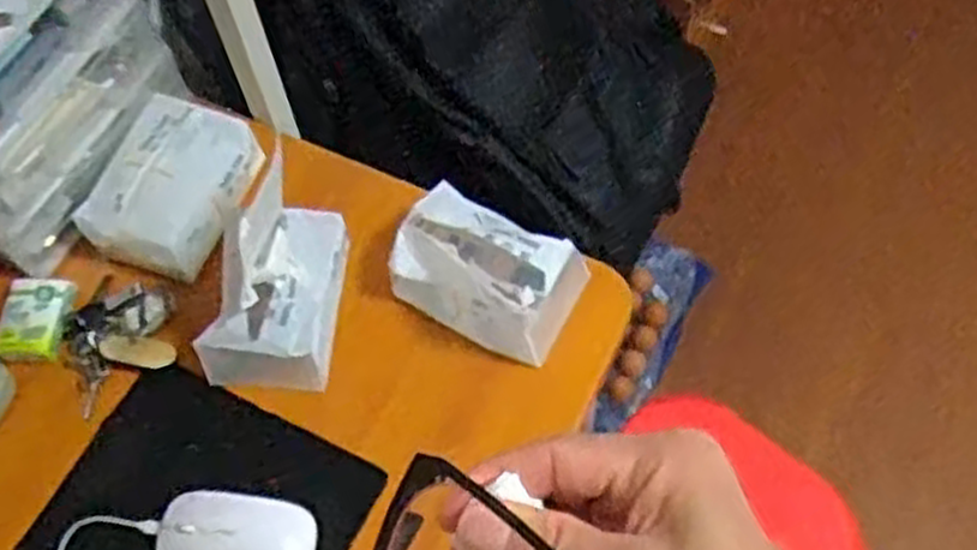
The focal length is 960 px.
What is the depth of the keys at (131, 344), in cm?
74.5
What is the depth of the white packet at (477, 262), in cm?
73.5
